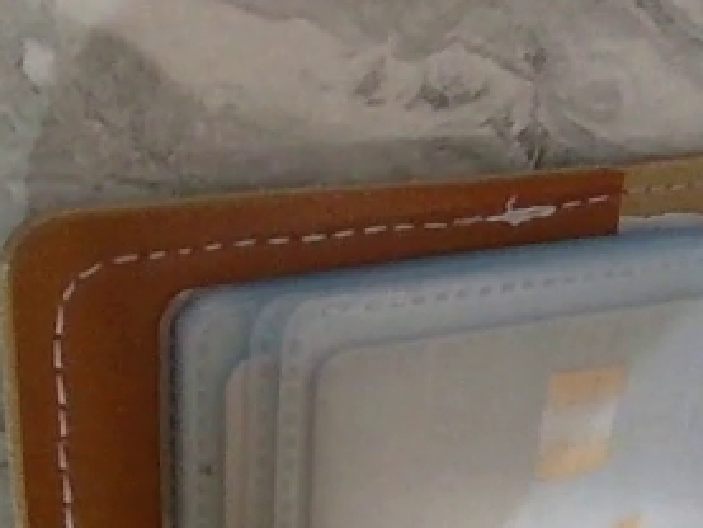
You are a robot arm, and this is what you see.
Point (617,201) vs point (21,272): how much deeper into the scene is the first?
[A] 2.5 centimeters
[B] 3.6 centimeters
A

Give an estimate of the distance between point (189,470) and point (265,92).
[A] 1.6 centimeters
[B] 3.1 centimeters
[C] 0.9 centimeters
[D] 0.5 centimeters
B

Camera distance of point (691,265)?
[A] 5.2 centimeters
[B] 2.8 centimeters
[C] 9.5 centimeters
C

